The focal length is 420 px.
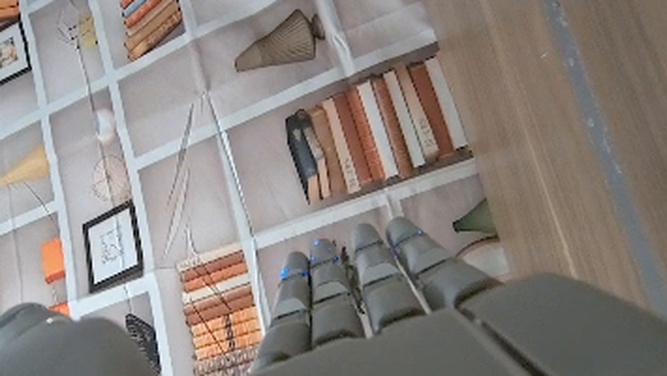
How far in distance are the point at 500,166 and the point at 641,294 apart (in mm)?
206

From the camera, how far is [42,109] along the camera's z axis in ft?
2.188

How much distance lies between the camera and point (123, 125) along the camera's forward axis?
633 millimetres

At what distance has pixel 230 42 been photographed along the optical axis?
635mm

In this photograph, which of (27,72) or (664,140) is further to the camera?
(27,72)

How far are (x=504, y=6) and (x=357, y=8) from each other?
0.918ft

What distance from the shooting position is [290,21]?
2.058 feet

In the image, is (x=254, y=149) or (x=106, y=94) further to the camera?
(x=106, y=94)

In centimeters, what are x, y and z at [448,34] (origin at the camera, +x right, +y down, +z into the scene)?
(12.7, -16.1, 53.4)

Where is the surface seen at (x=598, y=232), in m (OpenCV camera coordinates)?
(0.176, 0.030, 0.313)

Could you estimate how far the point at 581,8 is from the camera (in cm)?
27.4

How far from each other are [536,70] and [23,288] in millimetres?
721

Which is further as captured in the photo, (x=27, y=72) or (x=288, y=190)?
(x=27, y=72)

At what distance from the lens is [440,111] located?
1.859 feet

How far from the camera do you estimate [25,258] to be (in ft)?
1.984

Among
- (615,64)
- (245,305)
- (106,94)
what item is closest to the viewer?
(615,64)

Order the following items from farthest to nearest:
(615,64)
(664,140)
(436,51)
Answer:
(436,51), (615,64), (664,140)

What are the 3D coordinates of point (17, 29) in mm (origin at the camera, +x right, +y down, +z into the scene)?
(-575, -266, 717)

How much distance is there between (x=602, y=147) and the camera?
0.287 meters

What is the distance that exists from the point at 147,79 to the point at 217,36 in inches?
5.00

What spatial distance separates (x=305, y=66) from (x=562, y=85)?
1.189 ft

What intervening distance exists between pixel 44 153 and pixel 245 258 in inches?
15.75

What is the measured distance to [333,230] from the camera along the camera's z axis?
54.7cm
